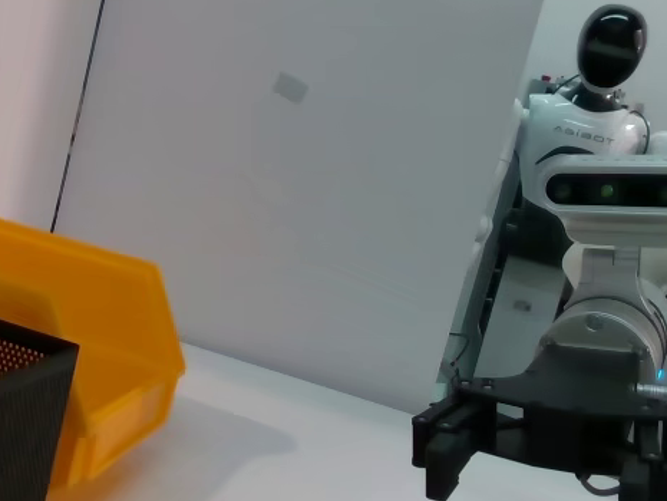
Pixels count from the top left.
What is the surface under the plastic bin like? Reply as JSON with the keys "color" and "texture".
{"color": "white", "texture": "smooth"}
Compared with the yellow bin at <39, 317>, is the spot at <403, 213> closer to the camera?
no
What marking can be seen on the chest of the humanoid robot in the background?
Lettering that reads "ASIBOT"
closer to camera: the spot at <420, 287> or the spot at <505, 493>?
The spot at <505, 493> is nearer.
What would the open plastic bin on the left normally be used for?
It is normally used for storing and sorting small items or parts.
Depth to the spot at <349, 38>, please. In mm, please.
That's 820 millimeters.
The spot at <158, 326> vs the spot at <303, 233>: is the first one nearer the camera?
yes
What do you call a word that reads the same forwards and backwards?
A palindrome
